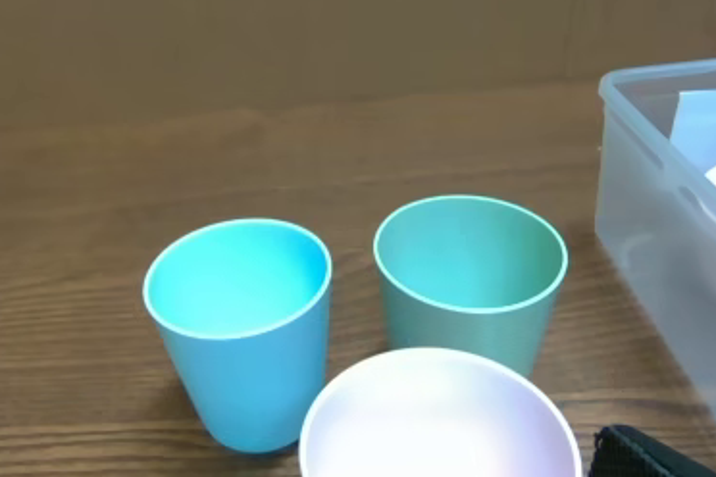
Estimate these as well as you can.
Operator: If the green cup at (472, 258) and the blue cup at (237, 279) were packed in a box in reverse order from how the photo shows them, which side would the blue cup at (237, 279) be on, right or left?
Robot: right
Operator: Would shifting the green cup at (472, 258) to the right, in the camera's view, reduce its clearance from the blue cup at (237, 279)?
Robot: no
